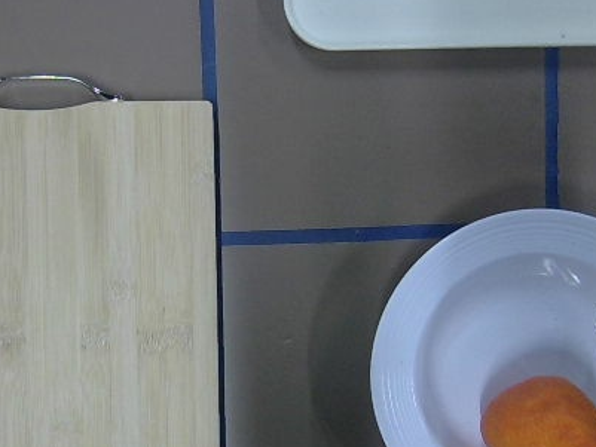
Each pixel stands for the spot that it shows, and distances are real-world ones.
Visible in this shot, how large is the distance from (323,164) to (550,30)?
183 millimetres

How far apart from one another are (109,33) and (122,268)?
16.1 cm

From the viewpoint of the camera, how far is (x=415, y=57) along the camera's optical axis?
491 mm

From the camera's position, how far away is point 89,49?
46.5 centimetres

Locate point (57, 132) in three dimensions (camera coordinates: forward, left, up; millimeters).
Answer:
(456, 163, 61)

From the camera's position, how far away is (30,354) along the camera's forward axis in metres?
0.453

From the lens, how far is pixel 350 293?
48.9 cm

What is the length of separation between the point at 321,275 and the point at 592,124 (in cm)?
21.9

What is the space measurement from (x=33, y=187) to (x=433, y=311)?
28.1 cm

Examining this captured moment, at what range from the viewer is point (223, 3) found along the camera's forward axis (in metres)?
0.475

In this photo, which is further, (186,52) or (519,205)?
(519,205)

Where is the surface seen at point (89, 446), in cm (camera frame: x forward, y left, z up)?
(45.8, 14.3, -15.3)

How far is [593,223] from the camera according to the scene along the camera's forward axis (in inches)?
18.67

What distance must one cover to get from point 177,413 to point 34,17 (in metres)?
0.288

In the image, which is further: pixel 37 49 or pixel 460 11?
pixel 460 11

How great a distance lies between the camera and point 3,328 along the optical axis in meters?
0.451

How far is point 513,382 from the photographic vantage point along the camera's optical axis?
0.499 meters

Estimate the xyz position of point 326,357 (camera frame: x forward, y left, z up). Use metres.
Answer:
(0.487, -0.020, -0.095)

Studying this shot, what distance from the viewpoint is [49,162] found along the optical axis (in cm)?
45.5

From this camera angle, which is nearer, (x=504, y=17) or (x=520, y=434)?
(x=520, y=434)

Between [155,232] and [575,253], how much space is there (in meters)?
0.284
